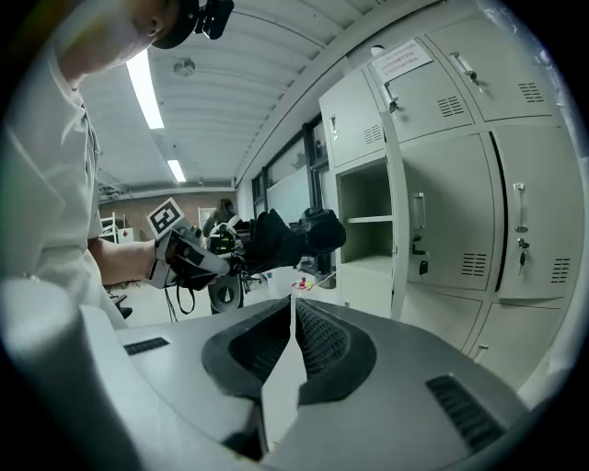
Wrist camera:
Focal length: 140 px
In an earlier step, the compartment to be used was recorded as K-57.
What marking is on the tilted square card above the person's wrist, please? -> A black-and-white square marker pattern
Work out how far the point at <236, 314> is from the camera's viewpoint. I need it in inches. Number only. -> 3.0
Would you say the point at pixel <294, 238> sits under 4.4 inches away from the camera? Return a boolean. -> False
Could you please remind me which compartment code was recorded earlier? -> The compartment code recorded earlier was K-57.
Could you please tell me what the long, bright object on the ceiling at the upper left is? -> A ceiling light
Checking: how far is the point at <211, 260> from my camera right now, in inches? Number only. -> 8.1
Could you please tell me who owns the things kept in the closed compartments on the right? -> I'm sorry, but the photo can't show who owns them.
